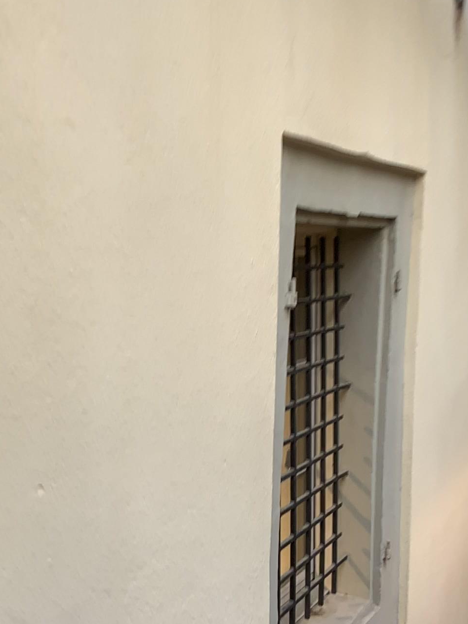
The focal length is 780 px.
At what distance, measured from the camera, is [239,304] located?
5.44 feet

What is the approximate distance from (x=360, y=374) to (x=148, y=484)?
4.99ft

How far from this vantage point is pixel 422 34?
267cm

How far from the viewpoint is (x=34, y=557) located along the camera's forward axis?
115 cm

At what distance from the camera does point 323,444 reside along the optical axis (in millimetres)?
2608

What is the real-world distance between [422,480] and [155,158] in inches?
83.2

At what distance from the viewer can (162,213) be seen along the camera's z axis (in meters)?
1.39

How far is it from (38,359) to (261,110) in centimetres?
84

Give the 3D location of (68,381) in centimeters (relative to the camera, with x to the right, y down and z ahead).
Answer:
(-25, 11, 119)

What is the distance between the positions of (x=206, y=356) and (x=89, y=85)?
1.93 ft

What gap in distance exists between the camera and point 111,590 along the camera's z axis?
1326mm

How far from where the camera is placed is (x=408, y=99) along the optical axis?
2.58 meters

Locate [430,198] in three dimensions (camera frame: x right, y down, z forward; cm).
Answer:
(72, -41, 288)

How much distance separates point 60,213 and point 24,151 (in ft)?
0.36

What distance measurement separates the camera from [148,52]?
1.32m

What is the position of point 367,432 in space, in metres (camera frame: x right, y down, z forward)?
(0.49, 0.44, 2.84)

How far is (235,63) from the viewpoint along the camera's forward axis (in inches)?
62.7
